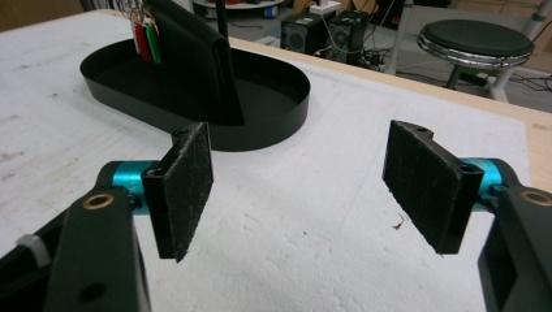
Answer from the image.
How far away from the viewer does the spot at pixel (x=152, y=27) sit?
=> Around 348 millimeters.
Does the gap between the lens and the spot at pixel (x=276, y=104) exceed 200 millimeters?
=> Yes
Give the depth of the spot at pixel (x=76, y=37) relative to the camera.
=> Roughly 498 millimeters from the viewpoint.
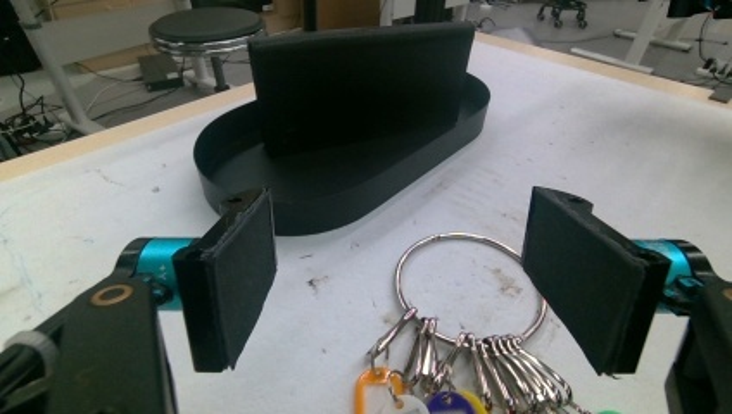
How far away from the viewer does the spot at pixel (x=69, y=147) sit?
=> Around 339 millimeters.
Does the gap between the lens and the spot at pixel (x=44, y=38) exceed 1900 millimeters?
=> No
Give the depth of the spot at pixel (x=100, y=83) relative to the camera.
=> Roughly 1950 millimeters from the viewpoint.
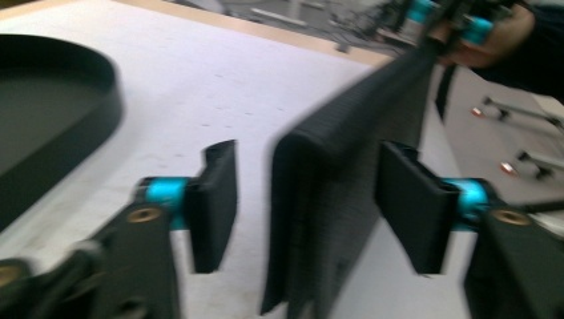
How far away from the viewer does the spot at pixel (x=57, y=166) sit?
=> Around 172 millimeters.
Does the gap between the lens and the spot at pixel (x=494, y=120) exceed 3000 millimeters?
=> No
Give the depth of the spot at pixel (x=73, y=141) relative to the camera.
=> Roughly 179 millimeters from the viewpoint.
